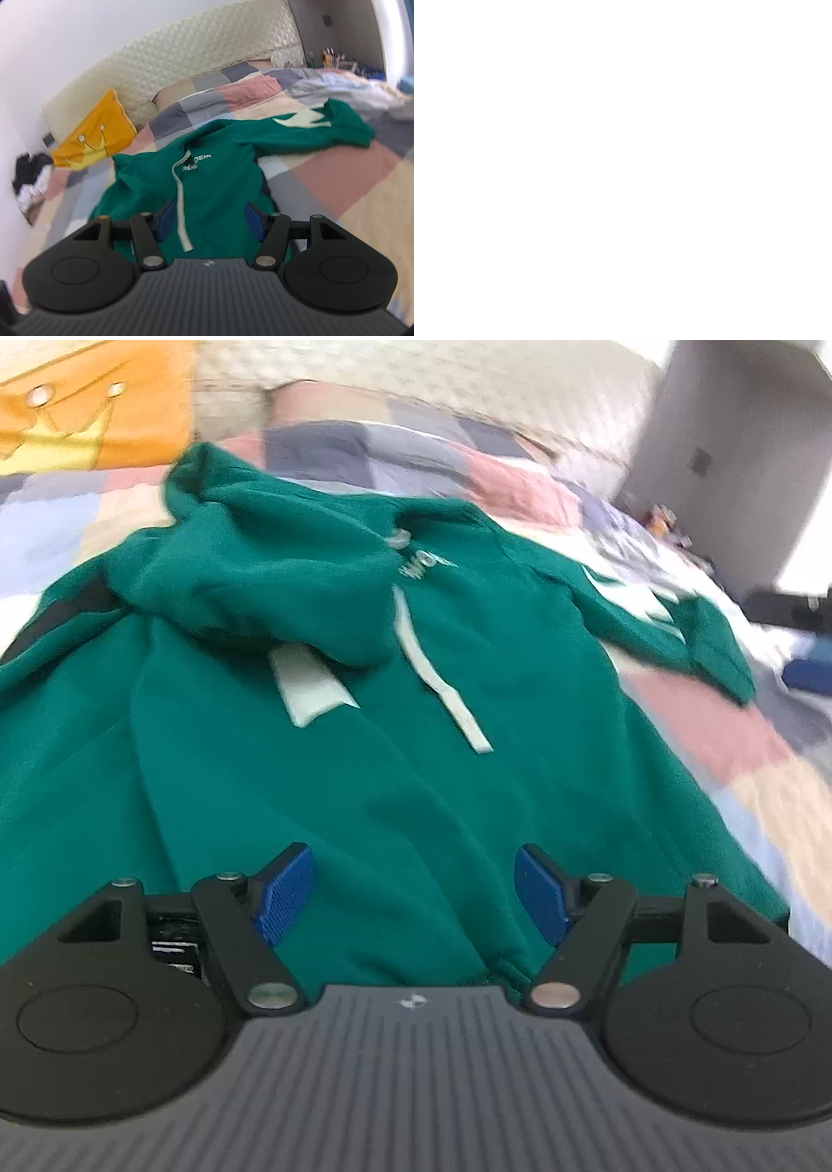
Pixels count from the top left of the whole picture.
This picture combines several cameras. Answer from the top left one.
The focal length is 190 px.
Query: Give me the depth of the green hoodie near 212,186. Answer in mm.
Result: 406 mm
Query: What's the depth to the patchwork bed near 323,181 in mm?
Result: 334 mm
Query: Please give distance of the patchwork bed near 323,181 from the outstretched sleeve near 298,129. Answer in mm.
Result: 199 mm
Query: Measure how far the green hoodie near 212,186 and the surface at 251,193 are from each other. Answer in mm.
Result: 97 mm
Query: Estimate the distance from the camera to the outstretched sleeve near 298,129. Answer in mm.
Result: 486 mm
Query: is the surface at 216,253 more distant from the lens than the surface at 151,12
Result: No
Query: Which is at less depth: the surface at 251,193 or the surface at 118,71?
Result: The surface at 251,193
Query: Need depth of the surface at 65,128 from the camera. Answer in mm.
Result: 967 mm
